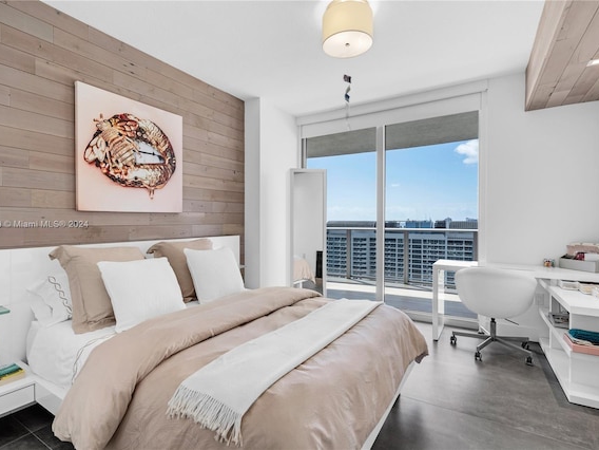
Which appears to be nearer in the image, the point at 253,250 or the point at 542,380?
the point at 542,380

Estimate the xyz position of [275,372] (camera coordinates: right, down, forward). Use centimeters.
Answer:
(-9, 58, 136)

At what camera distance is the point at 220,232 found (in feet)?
12.7

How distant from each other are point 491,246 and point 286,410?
3.24m

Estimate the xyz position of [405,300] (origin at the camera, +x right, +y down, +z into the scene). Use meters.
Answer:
(1.38, 0.99, 4.54)

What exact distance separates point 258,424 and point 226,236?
9.43 feet

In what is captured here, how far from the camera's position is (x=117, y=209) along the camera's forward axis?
2.71 meters

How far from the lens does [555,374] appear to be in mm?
2737

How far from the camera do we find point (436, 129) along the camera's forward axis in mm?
4238

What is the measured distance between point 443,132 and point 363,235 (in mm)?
1592

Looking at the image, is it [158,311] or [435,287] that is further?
[435,287]

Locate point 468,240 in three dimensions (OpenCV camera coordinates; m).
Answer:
(2.03, 0.18, 4.19)

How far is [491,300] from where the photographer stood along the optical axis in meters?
3.07

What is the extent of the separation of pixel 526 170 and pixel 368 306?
8.00ft

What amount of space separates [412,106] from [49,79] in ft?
11.7

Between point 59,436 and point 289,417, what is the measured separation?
1.12 m

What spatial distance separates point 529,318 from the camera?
3.51 meters

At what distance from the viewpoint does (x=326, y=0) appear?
2315 millimetres

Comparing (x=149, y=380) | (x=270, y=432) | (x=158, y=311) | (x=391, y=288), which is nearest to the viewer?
(x=270, y=432)

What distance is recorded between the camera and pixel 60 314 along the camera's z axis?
2.14 m

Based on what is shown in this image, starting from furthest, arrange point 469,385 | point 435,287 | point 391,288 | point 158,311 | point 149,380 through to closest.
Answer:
point 391,288 > point 435,287 > point 469,385 > point 158,311 > point 149,380

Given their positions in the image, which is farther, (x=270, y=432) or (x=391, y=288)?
(x=391, y=288)

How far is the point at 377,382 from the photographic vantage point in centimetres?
163
